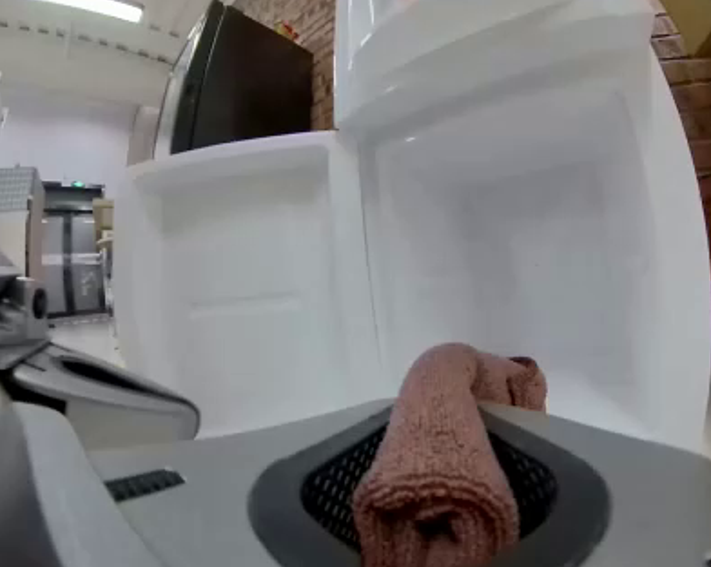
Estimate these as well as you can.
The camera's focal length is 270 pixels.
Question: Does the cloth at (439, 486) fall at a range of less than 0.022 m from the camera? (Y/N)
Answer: N

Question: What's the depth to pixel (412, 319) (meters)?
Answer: 0.282 m

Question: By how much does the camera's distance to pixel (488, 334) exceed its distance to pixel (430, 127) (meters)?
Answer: 0.132 m

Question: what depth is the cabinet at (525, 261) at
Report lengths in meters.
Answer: 0.316 m

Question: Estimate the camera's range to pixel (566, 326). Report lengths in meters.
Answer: 0.286 m

